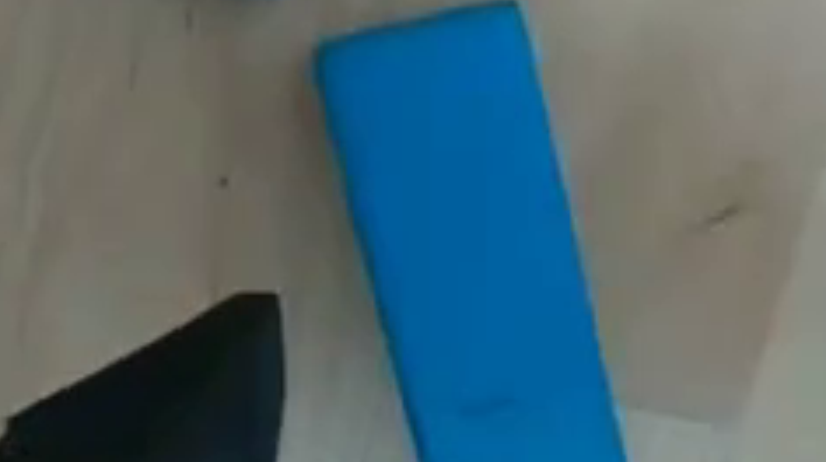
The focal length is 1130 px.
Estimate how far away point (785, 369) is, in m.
0.149
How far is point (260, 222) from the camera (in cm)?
14.0
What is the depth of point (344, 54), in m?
0.124
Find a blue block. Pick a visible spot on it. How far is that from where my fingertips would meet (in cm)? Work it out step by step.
Where the fingertips would meet: pixel (574, 329), depth ~ 10.9 cm
Blue block: pixel (481, 316), depth ~ 12.9 cm
Ahead = object depth - fingertip depth = 12.9 - 10.9 = 2.0 cm
Right of the fingertips ~ -0.9 cm
Down from the fingertips ~ 0.2 cm
Straight-line distance = sqrt(ahead**2 + right**2 + down**2) = sqrt(2.0**2 + (-0.9)**2 + 0.2**2) = 2.2 cm
